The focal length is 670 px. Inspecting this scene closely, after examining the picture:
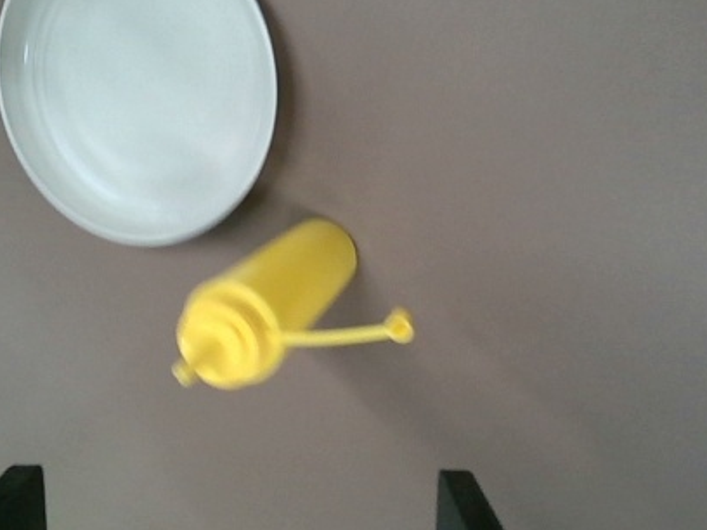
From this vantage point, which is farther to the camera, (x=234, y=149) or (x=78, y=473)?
(x=78, y=473)

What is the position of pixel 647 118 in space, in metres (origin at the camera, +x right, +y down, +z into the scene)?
(0.151, -0.076, 0.357)

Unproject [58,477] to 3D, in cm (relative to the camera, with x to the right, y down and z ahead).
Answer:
(-24.6, 17.7, 54.1)

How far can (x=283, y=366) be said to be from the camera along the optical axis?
45.4 centimetres

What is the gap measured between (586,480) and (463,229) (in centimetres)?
17.4

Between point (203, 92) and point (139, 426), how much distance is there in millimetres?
261

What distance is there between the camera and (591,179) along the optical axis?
0.373 metres

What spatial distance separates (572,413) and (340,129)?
0.219 meters

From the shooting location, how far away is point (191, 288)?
45.5 centimetres

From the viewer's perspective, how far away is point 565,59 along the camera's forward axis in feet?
1.173

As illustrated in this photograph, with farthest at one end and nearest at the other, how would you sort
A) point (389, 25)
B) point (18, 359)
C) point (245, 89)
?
point (18, 359) → point (245, 89) → point (389, 25)

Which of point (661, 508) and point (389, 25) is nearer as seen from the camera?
point (389, 25)

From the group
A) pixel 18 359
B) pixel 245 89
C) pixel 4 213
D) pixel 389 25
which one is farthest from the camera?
pixel 18 359

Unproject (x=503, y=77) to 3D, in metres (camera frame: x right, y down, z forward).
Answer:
(0.080, -0.102, 0.367)

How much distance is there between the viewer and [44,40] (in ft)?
1.367

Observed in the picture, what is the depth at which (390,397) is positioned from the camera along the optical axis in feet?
1.447

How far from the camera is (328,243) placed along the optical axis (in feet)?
1.256

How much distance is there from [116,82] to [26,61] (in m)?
0.065

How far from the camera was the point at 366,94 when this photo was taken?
1.270 feet

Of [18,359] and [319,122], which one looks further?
[18,359]

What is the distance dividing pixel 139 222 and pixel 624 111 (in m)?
0.295

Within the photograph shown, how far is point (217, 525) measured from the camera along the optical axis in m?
0.513

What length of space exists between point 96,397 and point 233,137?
0.241m
